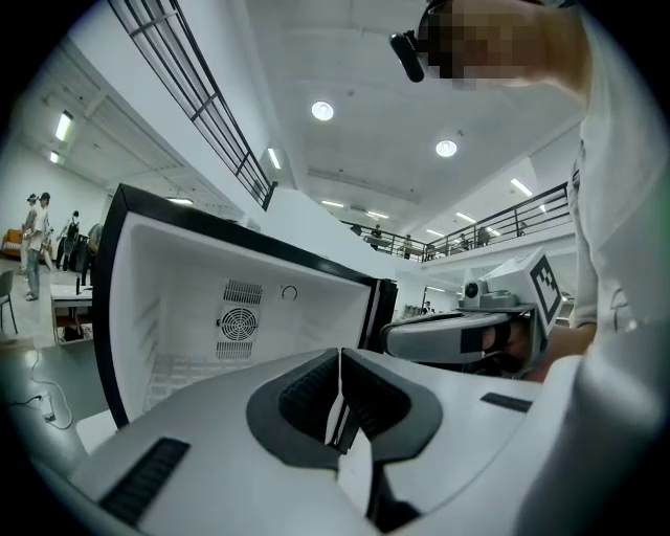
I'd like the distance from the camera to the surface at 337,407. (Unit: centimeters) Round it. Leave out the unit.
30
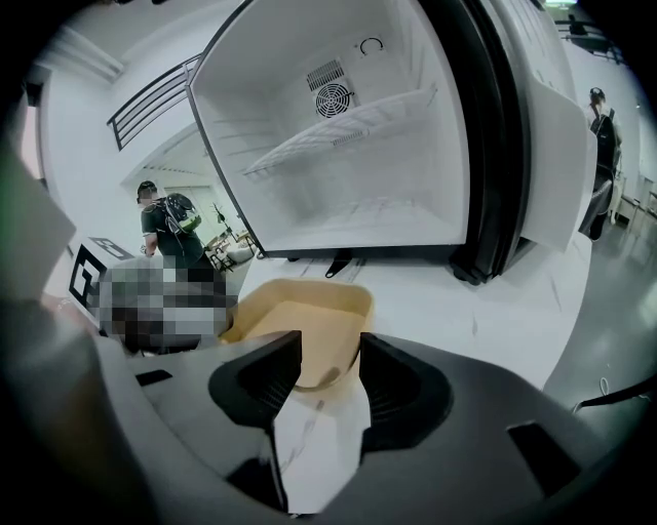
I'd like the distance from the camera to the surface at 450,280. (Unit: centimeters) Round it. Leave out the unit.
18
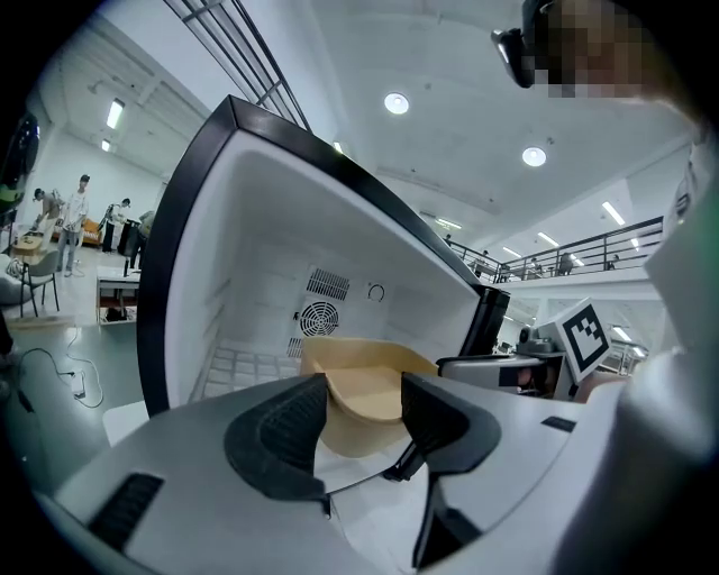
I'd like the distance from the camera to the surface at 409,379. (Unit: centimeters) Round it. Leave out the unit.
9
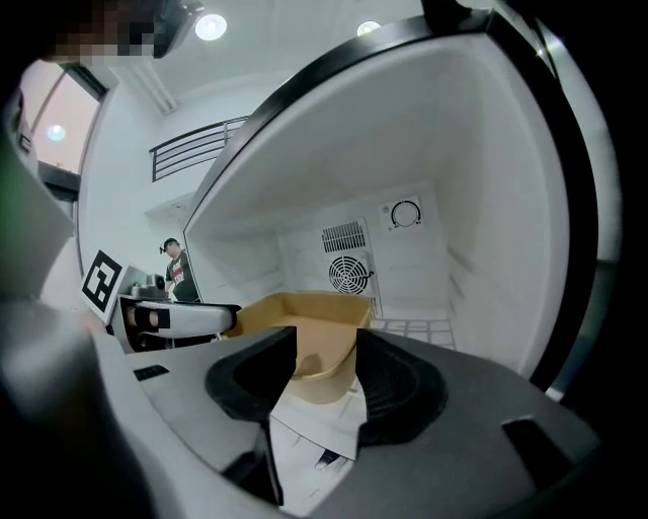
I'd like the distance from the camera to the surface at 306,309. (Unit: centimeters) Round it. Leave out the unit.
18
